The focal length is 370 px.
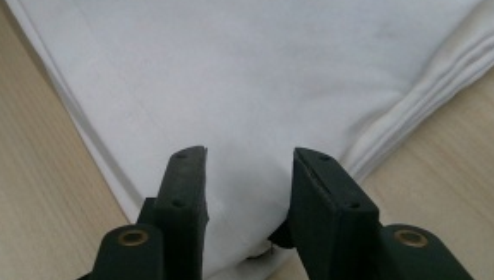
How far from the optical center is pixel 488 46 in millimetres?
143

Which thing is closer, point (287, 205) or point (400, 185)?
point (287, 205)

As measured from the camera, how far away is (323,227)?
78 millimetres

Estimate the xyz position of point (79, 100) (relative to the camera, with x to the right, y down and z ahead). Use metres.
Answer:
(-0.068, -0.016, 0.147)

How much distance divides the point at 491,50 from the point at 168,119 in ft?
0.400

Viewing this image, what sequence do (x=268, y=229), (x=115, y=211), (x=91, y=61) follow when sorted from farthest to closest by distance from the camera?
(x=91, y=61)
(x=115, y=211)
(x=268, y=229)

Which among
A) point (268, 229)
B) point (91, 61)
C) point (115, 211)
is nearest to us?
point (268, 229)

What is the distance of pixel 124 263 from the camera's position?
59 mm

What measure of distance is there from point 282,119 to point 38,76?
110 millimetres

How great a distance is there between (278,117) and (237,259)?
5.1cm

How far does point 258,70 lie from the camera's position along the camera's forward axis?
0.472ft

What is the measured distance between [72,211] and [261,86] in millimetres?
86

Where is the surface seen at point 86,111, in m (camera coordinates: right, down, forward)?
(-0.064, -0.012, 0.145)

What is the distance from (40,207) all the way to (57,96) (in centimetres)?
4.8

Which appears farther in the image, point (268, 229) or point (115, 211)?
point (115, 211)

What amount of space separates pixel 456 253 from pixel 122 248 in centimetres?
11.7

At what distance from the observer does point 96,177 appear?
141mm

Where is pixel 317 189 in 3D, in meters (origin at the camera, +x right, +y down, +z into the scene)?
(0.015, 0.011, 0.081)

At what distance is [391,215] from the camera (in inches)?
5.35

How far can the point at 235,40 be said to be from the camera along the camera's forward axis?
0.153 metres

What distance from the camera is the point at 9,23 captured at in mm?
169

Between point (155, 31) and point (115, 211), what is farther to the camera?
point (155, 31)

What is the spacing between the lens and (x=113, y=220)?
135 mm
